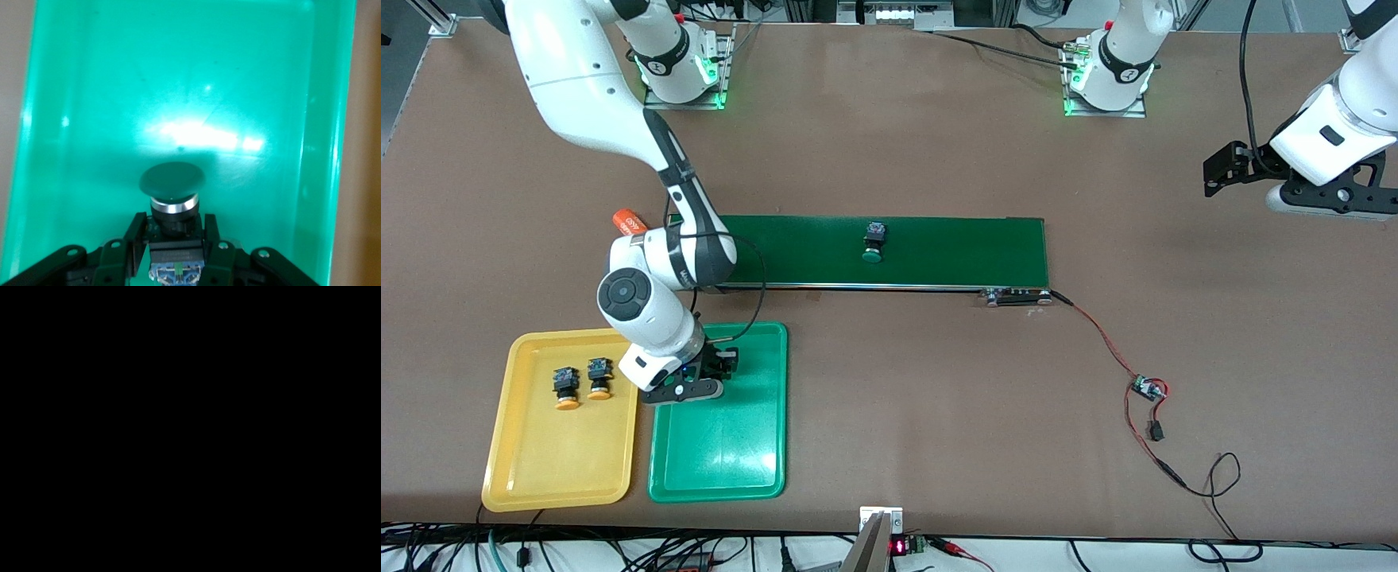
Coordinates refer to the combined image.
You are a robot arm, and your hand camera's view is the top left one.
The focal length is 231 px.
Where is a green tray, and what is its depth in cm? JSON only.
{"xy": [89, 89], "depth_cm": 20.3}
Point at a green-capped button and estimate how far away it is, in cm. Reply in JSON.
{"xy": [172, 179], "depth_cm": 14.6}
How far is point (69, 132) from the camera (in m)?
0.202
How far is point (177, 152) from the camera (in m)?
0.202
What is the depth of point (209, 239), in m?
0.124
